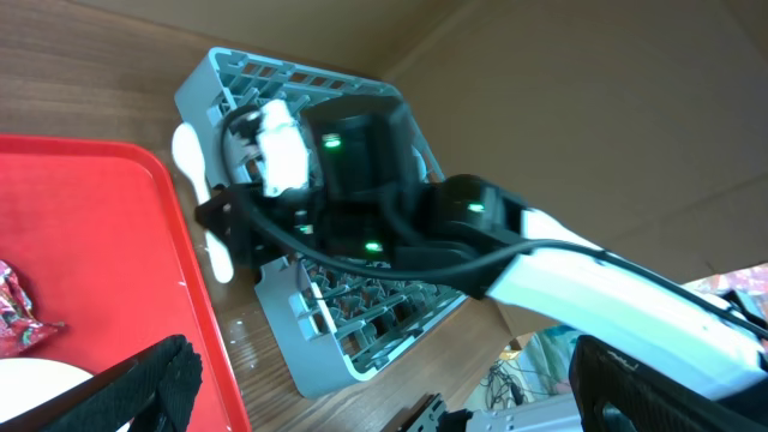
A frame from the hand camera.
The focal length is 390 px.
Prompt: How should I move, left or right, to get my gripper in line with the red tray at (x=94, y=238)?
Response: left

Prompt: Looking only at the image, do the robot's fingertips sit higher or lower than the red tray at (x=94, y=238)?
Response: lower

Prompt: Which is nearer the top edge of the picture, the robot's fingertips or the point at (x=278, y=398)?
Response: the robot's fingertips

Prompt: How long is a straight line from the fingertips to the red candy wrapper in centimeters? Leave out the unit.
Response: 38.5

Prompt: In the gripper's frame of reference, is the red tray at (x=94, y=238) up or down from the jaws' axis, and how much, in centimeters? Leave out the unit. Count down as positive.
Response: 12.8

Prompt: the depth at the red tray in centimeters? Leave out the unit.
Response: 41.0

